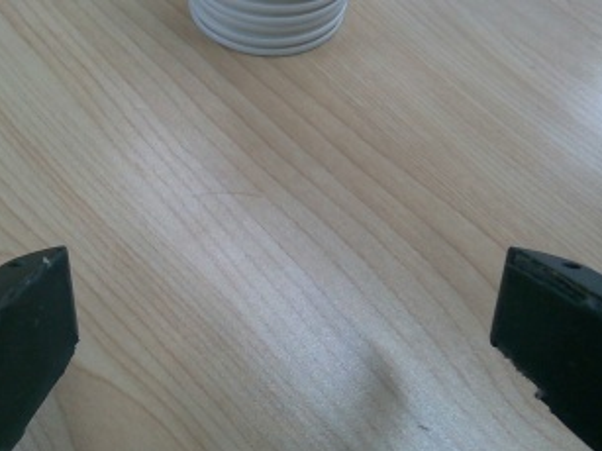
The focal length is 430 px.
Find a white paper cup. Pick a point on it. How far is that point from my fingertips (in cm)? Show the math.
Where the fingertips would meet: pixel (277, 267), depth: about 11.2 cm
White paper cup: pixel (257, 26), depth: about 17.3 cm
Ahead = object depth - fingertip depth = 17.3 - 11.2 = 6.1 cm
Right of the fingertips: about -0.3 cm
Down from the fingertips: about -9.4 cm
Distance = sqrt(ahead^2 + right^2 + down^2) = sqrt(6.1^2 + (-0.3)^2 + (-9.4)^2) = 11.2 cm
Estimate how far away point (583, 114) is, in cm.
17.6
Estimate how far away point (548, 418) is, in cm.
12.1
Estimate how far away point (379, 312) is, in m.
0.134
